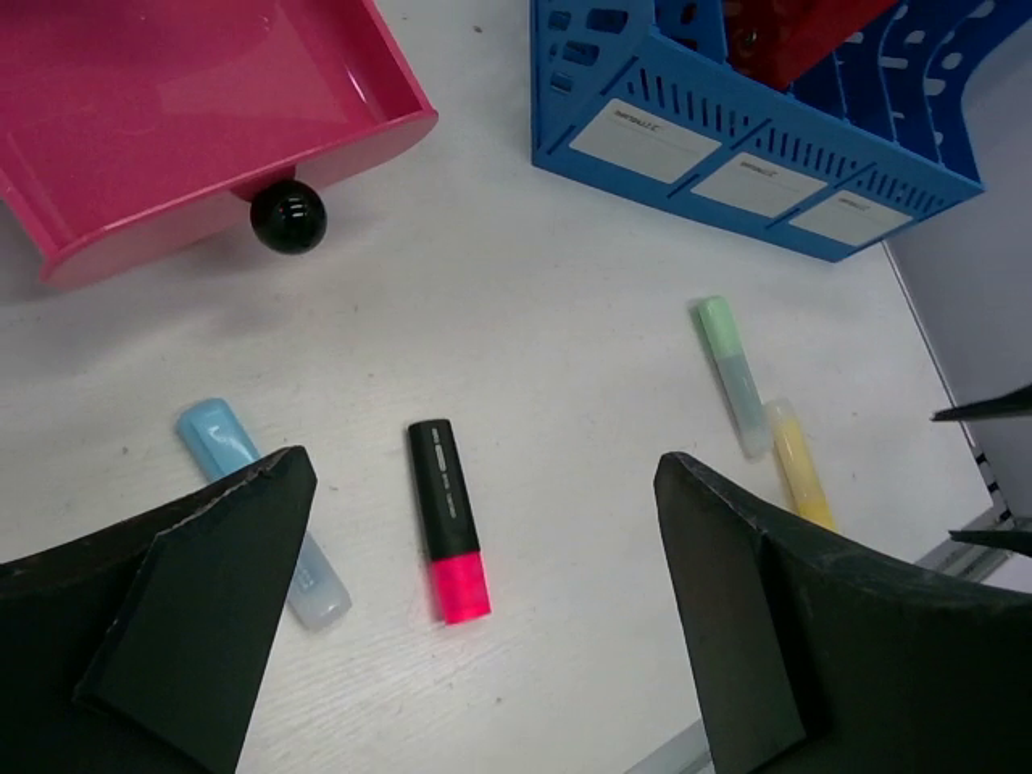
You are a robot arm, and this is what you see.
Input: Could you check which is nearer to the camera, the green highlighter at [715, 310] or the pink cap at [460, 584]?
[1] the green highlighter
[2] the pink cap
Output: [2] the pink cap
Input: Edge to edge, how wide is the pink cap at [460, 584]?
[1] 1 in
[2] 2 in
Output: [1] 1 in
